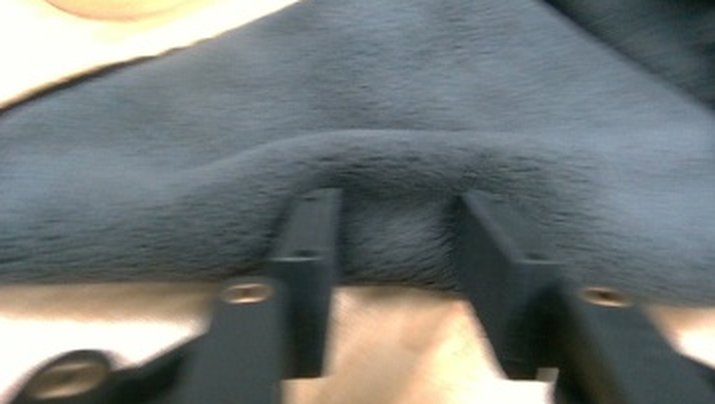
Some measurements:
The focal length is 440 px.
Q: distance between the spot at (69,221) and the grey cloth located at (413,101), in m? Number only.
0.091
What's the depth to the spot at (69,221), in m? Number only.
0.091
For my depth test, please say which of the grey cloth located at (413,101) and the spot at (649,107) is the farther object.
spot at (649,107)
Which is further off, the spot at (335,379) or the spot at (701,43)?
spot at (701,43)
